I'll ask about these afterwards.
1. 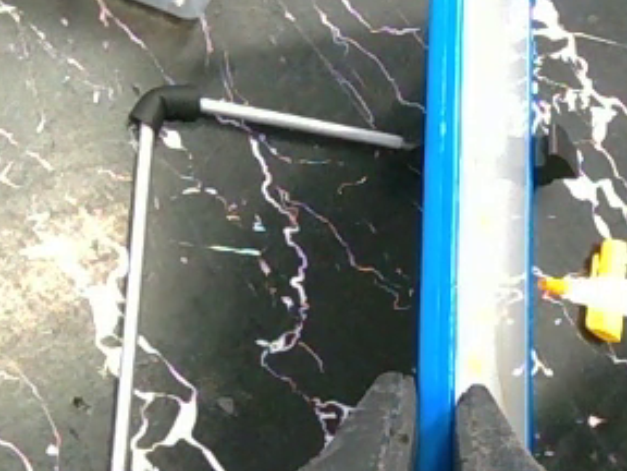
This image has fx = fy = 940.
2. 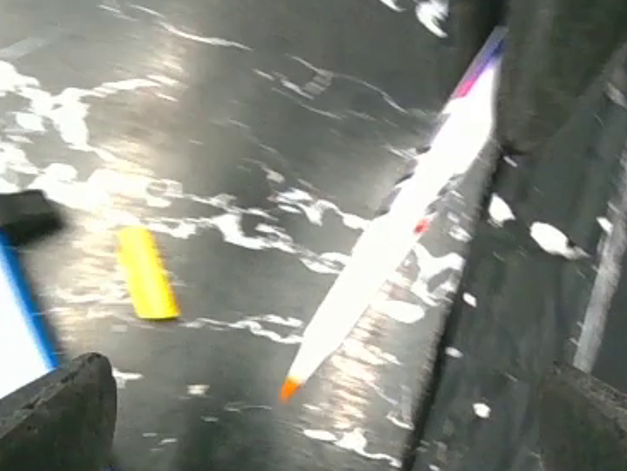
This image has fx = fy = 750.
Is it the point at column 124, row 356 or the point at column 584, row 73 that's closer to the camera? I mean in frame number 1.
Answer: The point at column 124, row 356 is nearer the lens.
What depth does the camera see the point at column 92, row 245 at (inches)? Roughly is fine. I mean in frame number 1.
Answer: Its depth is about 13 inches.
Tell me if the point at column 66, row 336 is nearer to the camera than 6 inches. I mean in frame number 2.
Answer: no
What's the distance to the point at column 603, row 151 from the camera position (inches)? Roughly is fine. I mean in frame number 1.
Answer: The depth is 16 inches.
